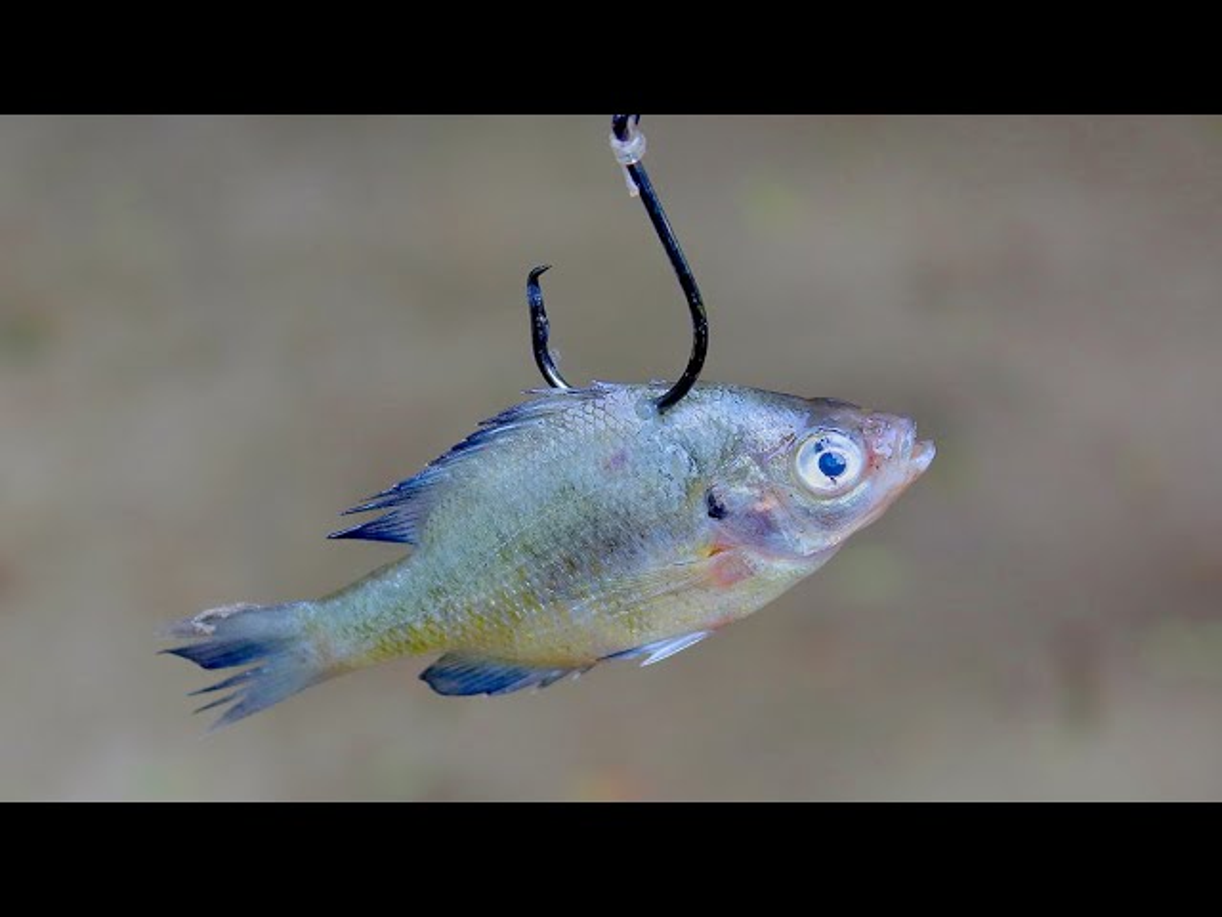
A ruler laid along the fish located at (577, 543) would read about 0.103 metres.
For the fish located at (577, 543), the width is 0.036 metres.
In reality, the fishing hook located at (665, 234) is 0.020 metres wide.
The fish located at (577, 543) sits 0.232 metres from the camera.
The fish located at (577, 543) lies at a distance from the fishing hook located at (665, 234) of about 0.042 metres.
